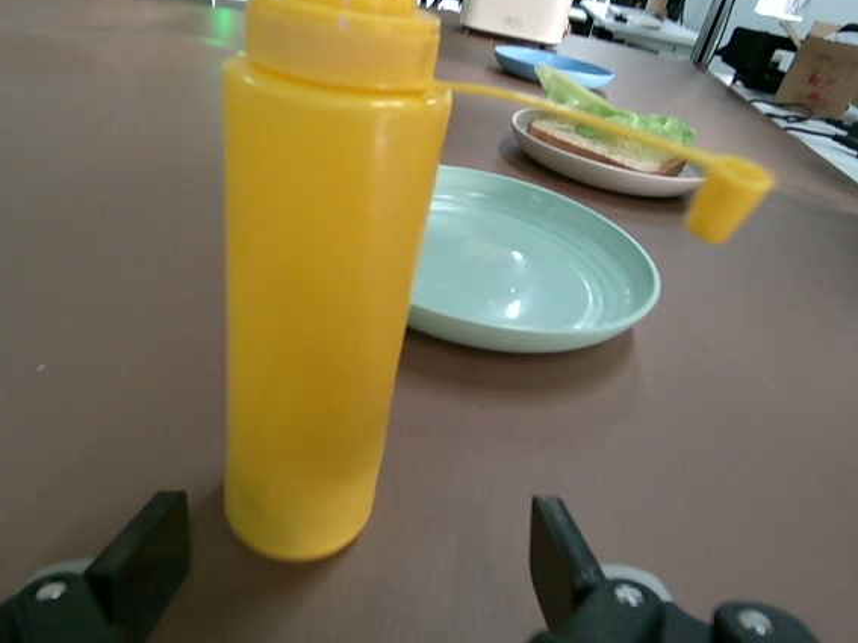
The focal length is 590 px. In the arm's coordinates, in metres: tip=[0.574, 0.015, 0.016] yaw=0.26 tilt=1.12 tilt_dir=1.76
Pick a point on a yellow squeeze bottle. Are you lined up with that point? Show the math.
Yellow squeeze bottle: at (336, 111)
Where the gripper would land, going straight down: (364, 507)
Gap right in the picture: about -0.018 m
Gap up in the picture: about -0.001 m
Picture right, in the arm's axes = (cos(yaw), sin(yaw)) = (cos(0.26), sin(0.26)) = (0.966, 0.257)
Picture up, in the arm's axes = (-sin(yaw), cos(yaw)) = (-0.257, 0.966)
Move = gap right * picture right + gap up * picture up = -0.018 * (0.966, 0.257) + (-0.001) * (-0.257, 0.966) = (-0.017, -0.006) m
Goal = tip + move = (0.574, 0.015) + (-0.017, -0.006) = (0.557, 0.009) m
Length of the move = sqrt((-0.017)^2 + (-0.006)^2) = 0.018 m
Lined up (within 0.02 m)? 0.018 < 0.02, so yes
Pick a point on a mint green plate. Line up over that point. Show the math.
Mint green plate: at (525, 270)
Where the gripper would land, going straight down: (364, 507)
Gap right in the picture: about 0.089 m
Gap up in the picture: about 0.191 m
Picture right, in the arm's axes = (cos(yaw), sin(yaw)) = (cos(0.26), sin(0.26)) = (0.966, 0.257)
Picture up, in the arm's axes = (-sin(yaw), cos(yaw)) = (-0.257, 0.966)
Move = gap right * picture right + gap up * picture up = 0.089 * (0.966, 0.257) + 0.191 * (-0.257, 0.966) = (0.037, 0.207) m
Goal = tip + move = (0.574, 0.015) + (0.037, 0.207) = (0.611, 0.222) m
Length of the move = sqrt(0.037^2 + 0.207^2) = 0.210 m
Lined up already (within 0.02 m)? 0.210 >= 0.02, so no
